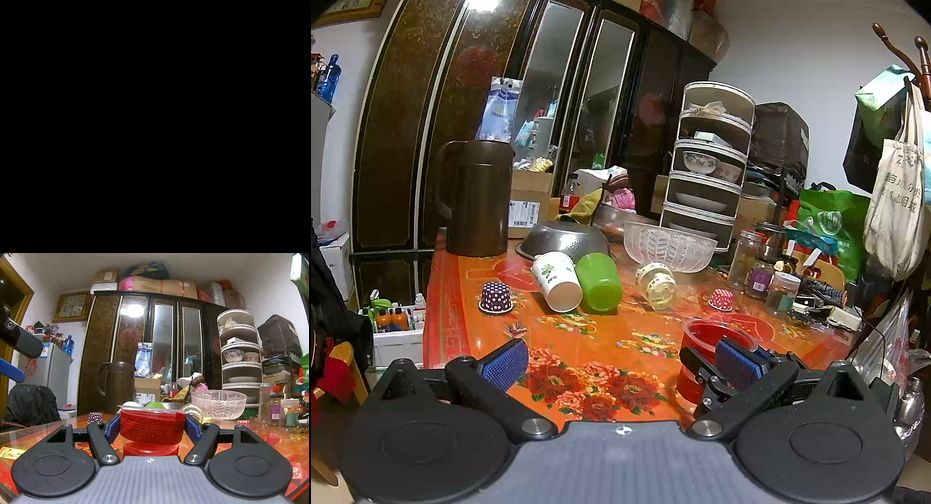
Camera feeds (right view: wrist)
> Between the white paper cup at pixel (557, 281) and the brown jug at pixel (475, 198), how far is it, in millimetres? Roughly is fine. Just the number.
323
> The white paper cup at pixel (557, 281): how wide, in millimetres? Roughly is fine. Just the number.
58
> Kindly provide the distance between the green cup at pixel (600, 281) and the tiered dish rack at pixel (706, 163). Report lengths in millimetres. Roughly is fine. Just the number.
533
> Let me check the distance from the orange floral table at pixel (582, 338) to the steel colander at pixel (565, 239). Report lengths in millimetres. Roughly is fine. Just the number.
334
